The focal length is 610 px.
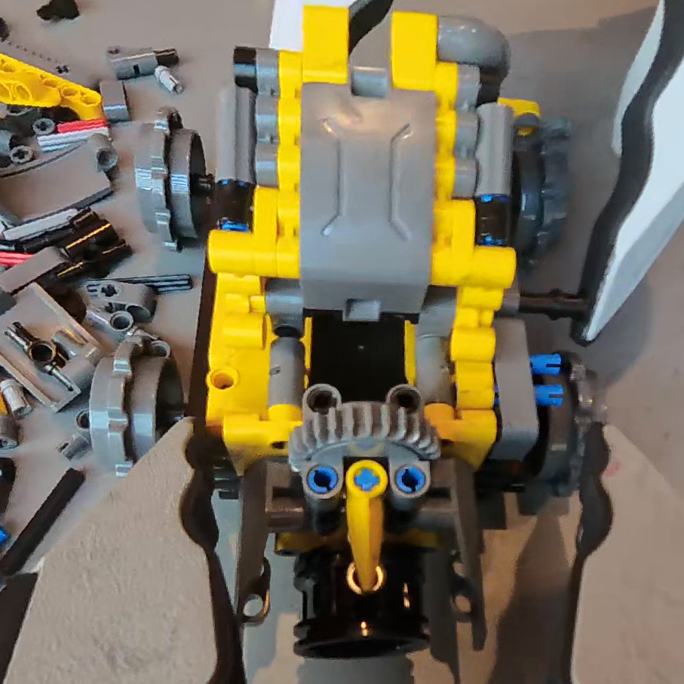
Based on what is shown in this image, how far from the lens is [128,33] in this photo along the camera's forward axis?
28.1cm

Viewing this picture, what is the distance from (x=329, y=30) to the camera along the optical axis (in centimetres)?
12.4

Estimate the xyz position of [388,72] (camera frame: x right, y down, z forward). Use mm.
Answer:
(10, -46, 124)

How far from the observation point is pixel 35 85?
0.240m

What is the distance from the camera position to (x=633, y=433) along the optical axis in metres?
0.184

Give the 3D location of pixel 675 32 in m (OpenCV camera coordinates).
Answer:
(0.070, -0.061, 0.138)

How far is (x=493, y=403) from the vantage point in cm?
13.1

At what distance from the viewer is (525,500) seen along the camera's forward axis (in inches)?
6.75

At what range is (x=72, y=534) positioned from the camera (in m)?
0.095

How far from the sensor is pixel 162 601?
0.080m

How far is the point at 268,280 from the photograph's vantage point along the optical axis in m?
0.135

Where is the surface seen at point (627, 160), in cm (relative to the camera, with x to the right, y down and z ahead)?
(6.5, -3.8, 14.4)
